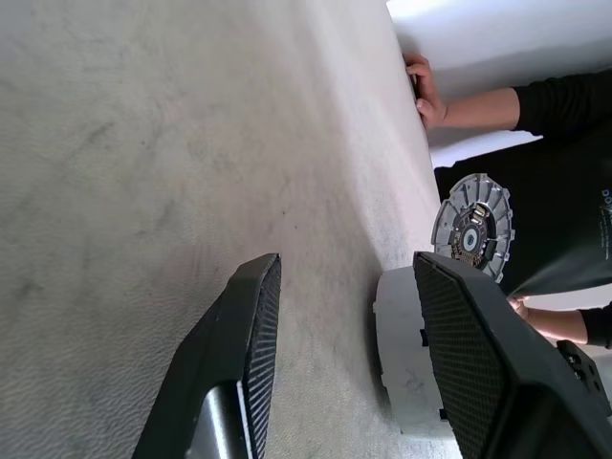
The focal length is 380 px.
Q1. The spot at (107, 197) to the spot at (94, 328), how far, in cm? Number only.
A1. 2.5

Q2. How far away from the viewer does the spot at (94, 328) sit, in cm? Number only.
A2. 6.5

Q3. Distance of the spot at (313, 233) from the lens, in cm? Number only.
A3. 14.9

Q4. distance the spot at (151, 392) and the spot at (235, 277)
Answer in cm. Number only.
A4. 3.0

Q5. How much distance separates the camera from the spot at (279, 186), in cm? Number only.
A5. 13.4

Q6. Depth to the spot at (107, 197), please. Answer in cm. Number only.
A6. 7.3

